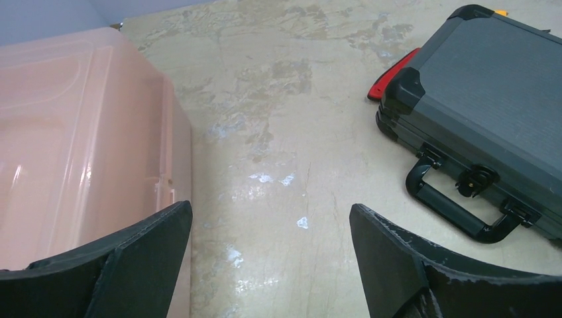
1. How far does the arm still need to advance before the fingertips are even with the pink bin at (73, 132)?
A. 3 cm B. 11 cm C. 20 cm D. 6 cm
B. 11 cm
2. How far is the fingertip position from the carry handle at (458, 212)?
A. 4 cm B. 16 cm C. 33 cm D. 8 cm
C. 33 cm
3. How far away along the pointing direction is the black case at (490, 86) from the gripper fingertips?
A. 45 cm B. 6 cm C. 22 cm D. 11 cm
C. 22 cm
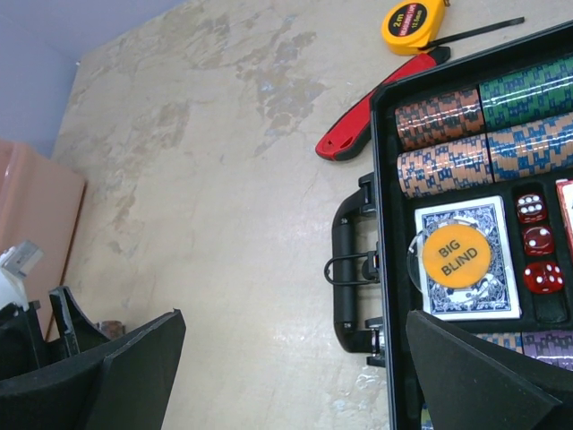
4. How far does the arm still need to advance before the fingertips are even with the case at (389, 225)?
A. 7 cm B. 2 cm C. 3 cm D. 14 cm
D. 14 cm
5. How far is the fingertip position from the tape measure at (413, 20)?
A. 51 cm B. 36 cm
B. 36 cm
